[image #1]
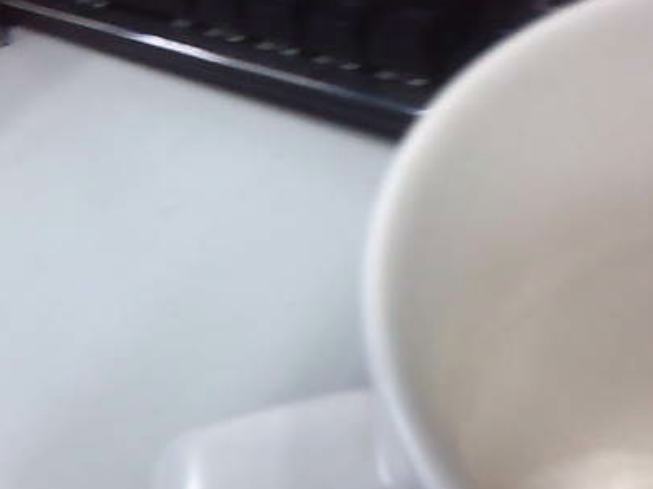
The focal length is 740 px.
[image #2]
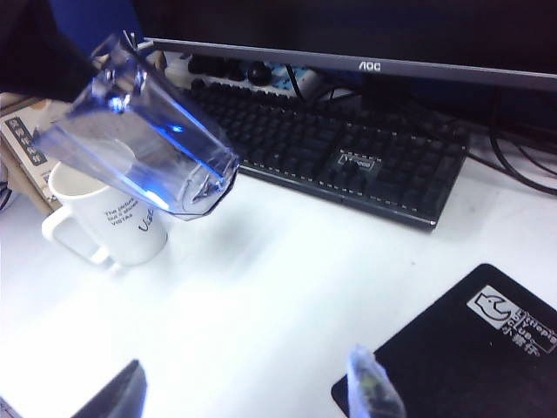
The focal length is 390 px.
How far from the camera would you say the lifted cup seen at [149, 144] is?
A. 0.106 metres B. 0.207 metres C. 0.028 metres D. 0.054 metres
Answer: B.
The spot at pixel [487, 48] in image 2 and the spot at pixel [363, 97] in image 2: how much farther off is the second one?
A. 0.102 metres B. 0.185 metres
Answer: B.
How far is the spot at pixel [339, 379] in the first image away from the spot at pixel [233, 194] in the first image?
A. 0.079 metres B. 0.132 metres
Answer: A.
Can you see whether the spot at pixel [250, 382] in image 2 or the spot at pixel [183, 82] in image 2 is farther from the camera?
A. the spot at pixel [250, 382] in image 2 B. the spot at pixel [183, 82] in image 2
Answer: B.
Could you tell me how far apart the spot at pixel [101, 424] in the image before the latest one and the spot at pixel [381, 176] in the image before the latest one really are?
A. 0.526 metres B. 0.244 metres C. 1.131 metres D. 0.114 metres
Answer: D.
